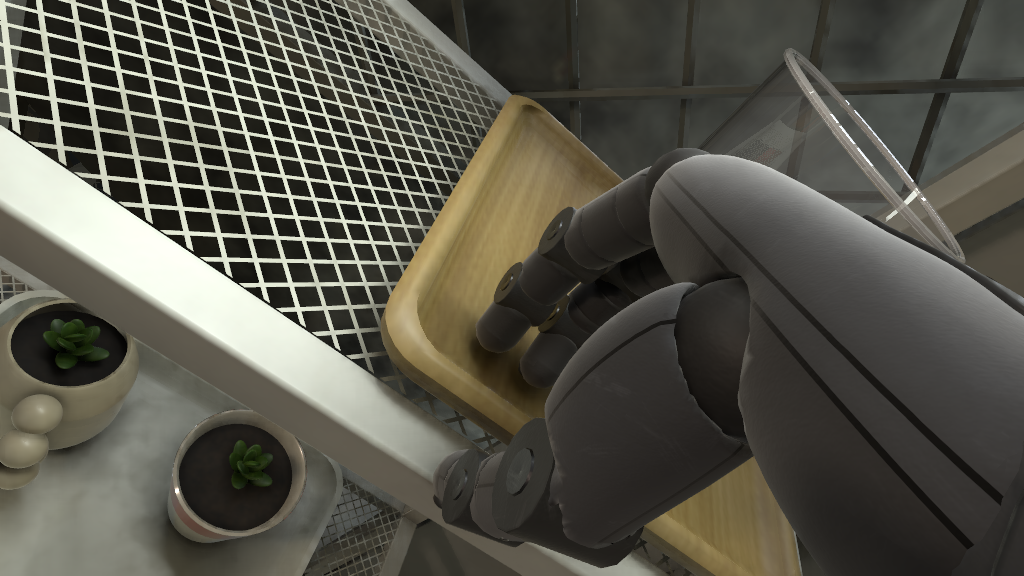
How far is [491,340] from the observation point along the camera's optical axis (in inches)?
7.40

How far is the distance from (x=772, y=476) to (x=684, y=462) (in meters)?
0.018

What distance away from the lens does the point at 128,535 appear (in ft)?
1.553

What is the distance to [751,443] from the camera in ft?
0.246

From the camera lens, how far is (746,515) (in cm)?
24.6

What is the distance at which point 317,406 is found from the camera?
15.7 centimetres

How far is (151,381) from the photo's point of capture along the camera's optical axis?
1.790 ft

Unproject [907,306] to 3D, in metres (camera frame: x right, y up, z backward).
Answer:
(0.044, -0.002, -0.064)

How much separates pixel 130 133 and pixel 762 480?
0.906ft

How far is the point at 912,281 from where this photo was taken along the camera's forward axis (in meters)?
0.068

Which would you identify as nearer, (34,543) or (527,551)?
(527,551)

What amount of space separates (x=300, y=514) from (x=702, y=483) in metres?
0.564

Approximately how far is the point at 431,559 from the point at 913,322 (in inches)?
31.43

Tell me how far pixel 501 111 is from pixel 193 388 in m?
0.445

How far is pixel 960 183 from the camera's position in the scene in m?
0.303

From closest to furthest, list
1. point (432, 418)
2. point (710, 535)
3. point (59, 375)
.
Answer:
1. point (432, 418)
2. point (710, 535)
3. point (59, 375)

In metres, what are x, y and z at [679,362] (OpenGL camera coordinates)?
(0.025, -0.011, -0.086)

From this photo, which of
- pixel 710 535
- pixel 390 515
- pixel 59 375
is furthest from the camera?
pixel 390 515

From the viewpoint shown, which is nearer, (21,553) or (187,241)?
(187,241)

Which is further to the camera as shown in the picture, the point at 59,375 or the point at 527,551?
the point at 59,375

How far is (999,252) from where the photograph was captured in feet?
1.134

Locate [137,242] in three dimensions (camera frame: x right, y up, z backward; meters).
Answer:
(-0.097, 0.012, -0.150)

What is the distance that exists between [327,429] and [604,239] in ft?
0.304
